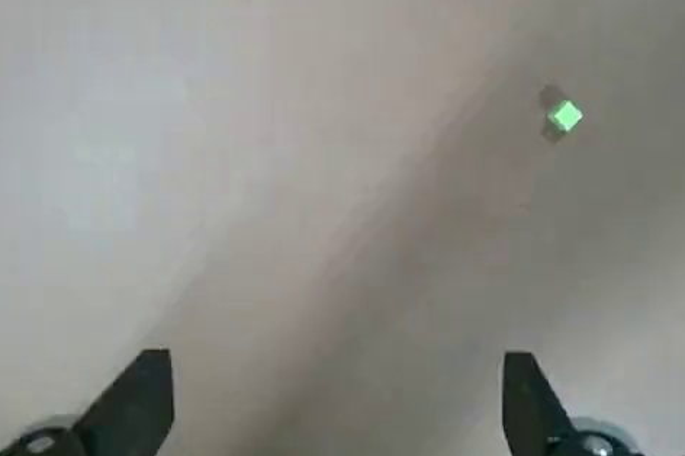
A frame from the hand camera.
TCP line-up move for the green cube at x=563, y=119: 18.4 cm right, then 5.7 cm up
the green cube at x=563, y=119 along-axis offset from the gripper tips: 38.9 cm
